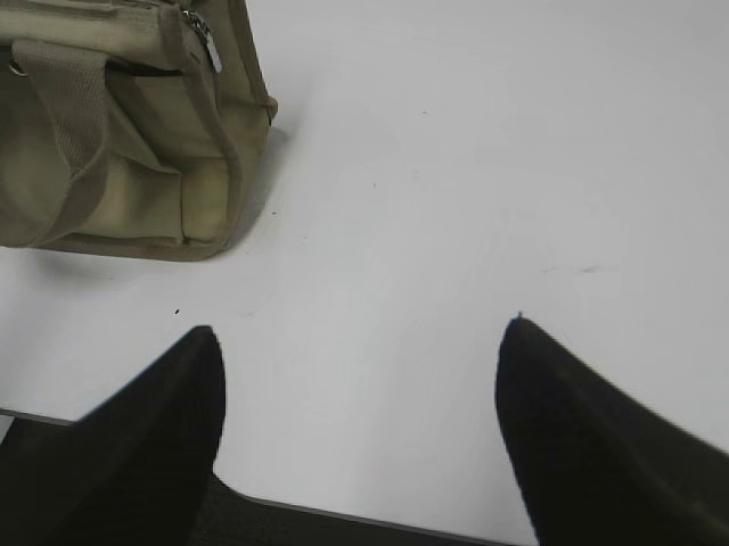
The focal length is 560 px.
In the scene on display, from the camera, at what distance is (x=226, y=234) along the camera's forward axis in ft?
1.303

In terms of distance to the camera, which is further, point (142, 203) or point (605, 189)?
point (605, 189)

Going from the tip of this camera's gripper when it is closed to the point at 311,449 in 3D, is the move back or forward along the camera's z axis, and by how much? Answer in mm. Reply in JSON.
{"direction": "forward", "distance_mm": 207}

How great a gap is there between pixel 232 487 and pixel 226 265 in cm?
15.4

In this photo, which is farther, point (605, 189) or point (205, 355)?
point (605, 189)

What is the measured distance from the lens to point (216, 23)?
1.132 feet

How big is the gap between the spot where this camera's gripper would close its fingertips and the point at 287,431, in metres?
0.234

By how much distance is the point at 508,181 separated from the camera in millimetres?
453

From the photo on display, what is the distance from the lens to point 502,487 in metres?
0.315

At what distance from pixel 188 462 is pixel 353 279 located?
30.1 centimetres

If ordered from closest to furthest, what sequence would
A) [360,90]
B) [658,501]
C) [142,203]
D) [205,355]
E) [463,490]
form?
1. [658,501]
2. [205,355]
3. [463,490]
4. [142,203]
5. [360,90]

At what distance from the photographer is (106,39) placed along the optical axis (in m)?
0.274

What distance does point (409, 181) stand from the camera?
455 mm

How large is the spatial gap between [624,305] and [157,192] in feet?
1.073

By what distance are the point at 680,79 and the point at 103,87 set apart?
49.4cm

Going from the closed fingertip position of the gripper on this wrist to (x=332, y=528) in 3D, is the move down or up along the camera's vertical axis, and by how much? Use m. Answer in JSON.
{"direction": "down", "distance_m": 0.126}

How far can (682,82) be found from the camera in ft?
1.714

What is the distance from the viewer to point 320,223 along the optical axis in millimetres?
430

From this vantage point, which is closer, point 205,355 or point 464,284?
point 205,355

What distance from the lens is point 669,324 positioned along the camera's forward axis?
1.225ft

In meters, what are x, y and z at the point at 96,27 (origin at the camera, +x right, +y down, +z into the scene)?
(-0.131, -0.109, 0.273)

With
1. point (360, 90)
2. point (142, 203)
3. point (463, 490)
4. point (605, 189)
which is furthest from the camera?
point (360, 90)

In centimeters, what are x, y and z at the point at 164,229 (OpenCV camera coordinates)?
(-14.2, -1.6, 39.2)

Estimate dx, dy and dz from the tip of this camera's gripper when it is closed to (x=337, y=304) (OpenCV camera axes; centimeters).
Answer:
(-1.9, 1.1, 26.5)

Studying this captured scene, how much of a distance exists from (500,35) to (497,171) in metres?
0.193

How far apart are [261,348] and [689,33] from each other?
1.723ft

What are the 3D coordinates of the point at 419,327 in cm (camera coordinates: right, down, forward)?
(3.5, 5.0, 37.5)
